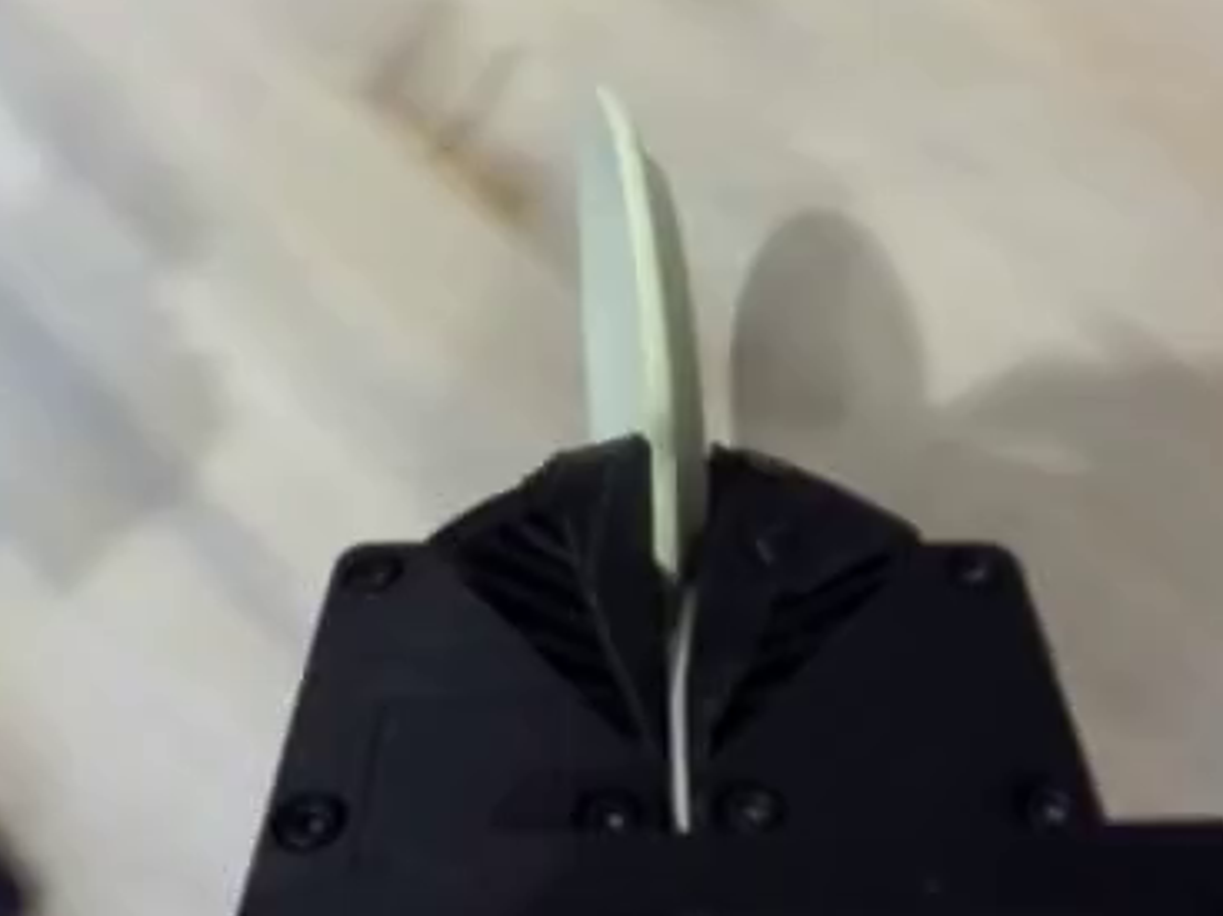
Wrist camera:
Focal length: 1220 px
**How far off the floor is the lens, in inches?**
Approx. 14.6 inches.

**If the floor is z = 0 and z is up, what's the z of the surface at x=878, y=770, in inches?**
Approx. 10.6 inches.

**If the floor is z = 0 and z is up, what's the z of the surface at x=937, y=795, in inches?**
Approx. 10.7 inches.

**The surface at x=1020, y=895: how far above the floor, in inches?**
Approx. 11.1 inches.

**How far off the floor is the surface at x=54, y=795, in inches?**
Approx. 0.0 inches.

